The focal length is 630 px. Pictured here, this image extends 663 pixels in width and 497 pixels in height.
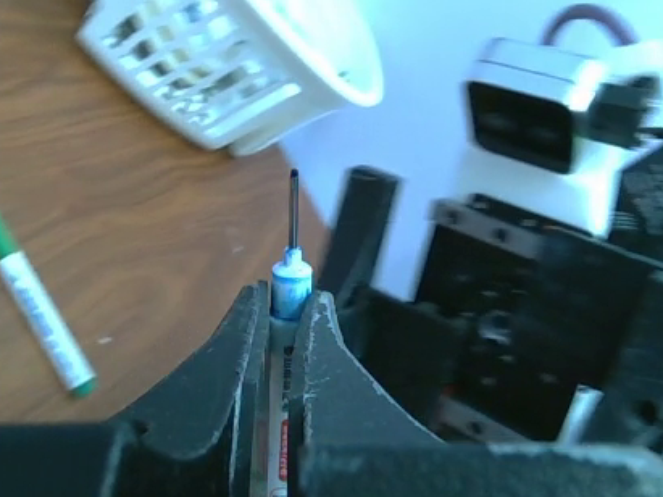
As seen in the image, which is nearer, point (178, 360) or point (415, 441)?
point (415, 441)

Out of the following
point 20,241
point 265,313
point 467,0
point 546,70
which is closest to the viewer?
point 265,313

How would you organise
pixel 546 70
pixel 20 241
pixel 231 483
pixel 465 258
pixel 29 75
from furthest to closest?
pixel 29 75 → pixel 20 241 → pixel 465 258 → pixel 546 70 → pixel 231 483

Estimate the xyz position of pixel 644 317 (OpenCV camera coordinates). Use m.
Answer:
(0.098, 0.021, 0.199)

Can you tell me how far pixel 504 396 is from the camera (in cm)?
25.4

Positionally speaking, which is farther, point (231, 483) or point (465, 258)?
point (465, 258)

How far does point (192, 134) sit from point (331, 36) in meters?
0.277

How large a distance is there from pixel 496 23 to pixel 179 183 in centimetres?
43.9

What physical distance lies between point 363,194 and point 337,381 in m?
0.157

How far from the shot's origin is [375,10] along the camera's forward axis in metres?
0.788

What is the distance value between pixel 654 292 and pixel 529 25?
0.622 metres

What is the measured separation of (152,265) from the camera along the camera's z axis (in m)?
0.483

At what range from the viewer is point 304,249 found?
72.4 centimetres

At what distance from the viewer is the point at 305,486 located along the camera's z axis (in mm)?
34

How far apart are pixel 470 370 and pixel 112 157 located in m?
0.354

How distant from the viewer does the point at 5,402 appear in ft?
1.091

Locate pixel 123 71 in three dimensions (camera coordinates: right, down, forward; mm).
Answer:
(-179, -152, 528)

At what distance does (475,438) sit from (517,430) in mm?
17

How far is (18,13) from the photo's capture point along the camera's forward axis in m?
0.478

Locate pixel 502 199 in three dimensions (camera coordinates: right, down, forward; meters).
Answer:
(0.067, -0.020, 0.246)

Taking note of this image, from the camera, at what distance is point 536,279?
23.0 cm

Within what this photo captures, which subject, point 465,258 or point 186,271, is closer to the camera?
point 465,258

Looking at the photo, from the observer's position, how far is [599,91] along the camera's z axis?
7.96 inches
